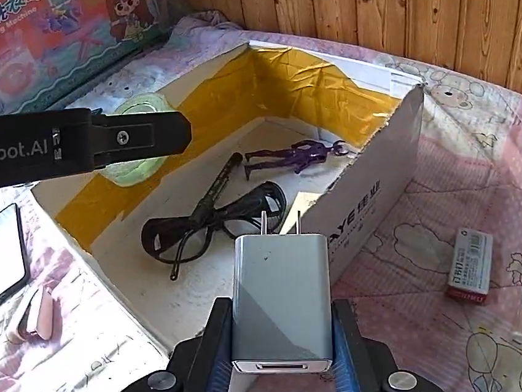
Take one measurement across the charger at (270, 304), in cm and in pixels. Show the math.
Actual size ~ 3.0 cm
Endpoints: (232, 304), (330, 304)
Size in pixels = 330 - 232 = 98 px
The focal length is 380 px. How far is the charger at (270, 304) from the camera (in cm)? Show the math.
Distance from the camera = focal length * actual size / size in pixels = 380 * 3.0 / 98 = 11.6 cm
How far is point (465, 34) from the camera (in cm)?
49.0
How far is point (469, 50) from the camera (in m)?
0.503
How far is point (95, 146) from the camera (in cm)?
10.4
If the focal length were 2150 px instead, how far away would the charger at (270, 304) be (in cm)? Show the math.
Distance from the camera = focal length * actual size / size in pixels = 2150 * 3.0 / 98 = 65.8 cm
